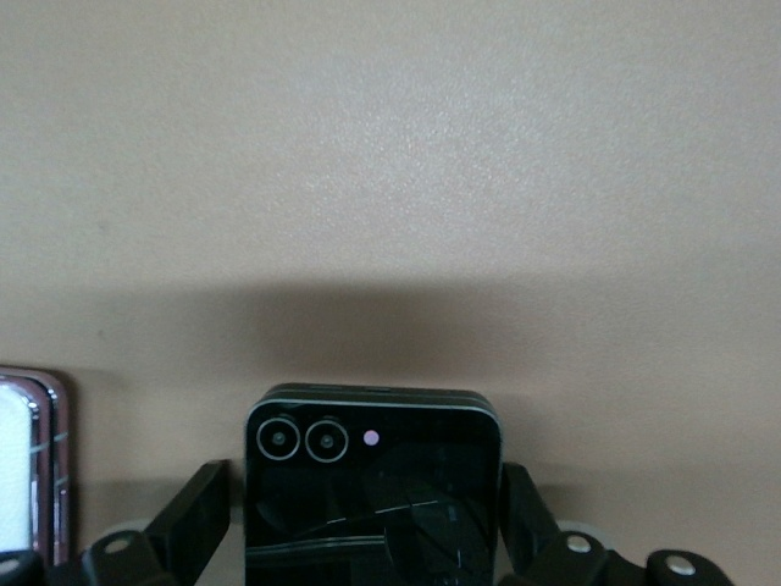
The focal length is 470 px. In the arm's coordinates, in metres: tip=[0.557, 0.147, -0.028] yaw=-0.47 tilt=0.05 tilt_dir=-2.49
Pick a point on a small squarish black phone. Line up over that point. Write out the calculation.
Small squarish black phone: at (372, 482)
Where the gripper would land: (364, 477)
Gap right in the image ≈ 0.005 m
Gap up in the image ≈ 0.016 m
Image right, in the arm's axes = (cos(yaw), sin(yaw)) = (cos(-0.47), sin(-0.47)) = (0.892, -0.453)
Image up, in the arm's axes = (-sin(yaw), cos(yaw)) = (0.453, 0.892)
Move = gap right × image right + gap up × image up = 0.005 × (0.892, -0.453) + 0.016 × (0.453, 0.892) = (0.012, 0.012) m
New position = tip + move = (0.557, 0.147) + (0.012, 0.012) = (0.569, 0.159) m
Distance to move = √(0.012² + 0.012²) = 0.017 m
Lined up before the move (within 0.02 m)? 0.017 < 0.02, so yes
